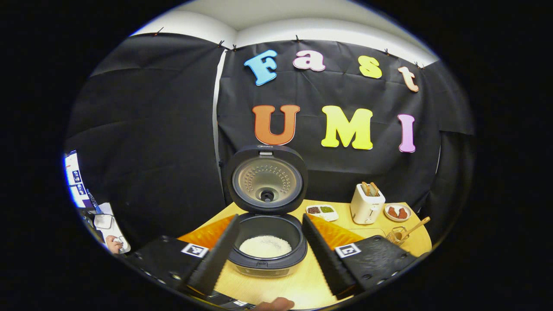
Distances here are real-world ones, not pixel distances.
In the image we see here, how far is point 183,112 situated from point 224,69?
536mm

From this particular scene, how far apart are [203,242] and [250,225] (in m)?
0.337

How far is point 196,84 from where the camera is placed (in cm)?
69.2

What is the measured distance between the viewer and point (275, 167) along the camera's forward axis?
13.19 inches

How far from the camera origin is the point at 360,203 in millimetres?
491

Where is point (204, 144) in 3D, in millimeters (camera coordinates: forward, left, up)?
(850, 490, 99)

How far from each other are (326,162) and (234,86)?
2.890 ft

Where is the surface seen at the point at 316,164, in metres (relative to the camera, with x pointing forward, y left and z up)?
(0.831, -0.249, -0.053)

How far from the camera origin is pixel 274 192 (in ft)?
1.268

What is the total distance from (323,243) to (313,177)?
0.783m

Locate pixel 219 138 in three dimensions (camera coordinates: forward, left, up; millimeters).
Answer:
(944, 412, 160)

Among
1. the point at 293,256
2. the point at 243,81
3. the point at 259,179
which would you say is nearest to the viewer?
the point at 293,256

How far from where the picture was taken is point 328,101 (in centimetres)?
74.3

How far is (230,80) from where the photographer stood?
85.2 centimetres

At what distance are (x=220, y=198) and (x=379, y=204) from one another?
106.4 centimetres

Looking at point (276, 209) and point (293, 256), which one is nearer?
point (293, 256)

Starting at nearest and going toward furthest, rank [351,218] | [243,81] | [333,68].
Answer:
[351,218] → [333,68] → [243,81]

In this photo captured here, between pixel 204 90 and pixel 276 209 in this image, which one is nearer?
pixel 276 209

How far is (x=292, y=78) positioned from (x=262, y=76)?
0.211 m

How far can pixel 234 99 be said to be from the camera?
0.875 meters

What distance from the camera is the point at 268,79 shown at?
809 millimetres

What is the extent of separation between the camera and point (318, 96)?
0.755 metres
